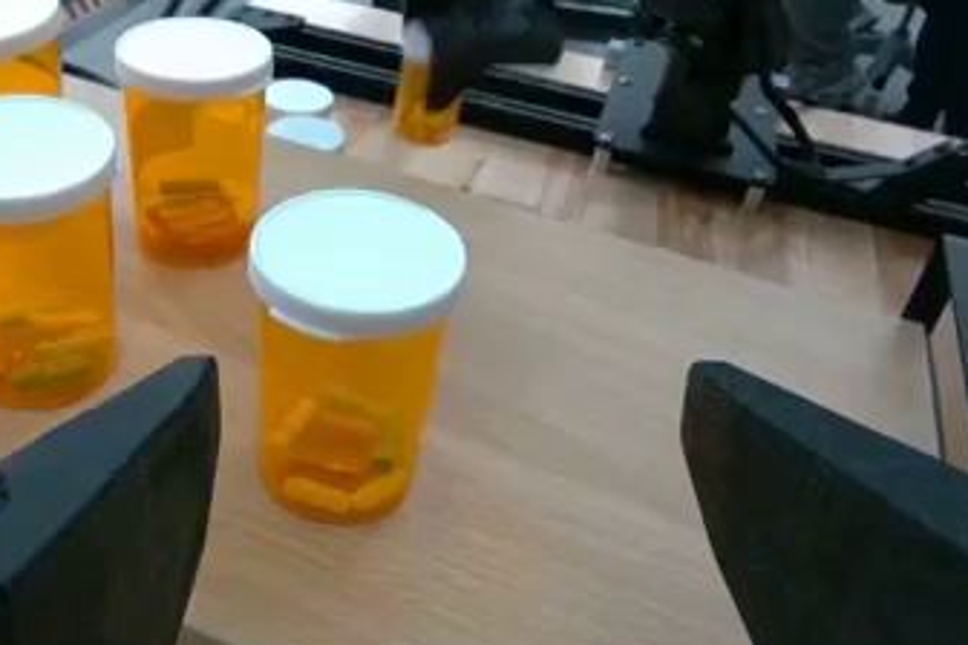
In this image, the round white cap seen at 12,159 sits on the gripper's left.
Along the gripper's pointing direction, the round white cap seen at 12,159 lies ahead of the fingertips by 10cm.
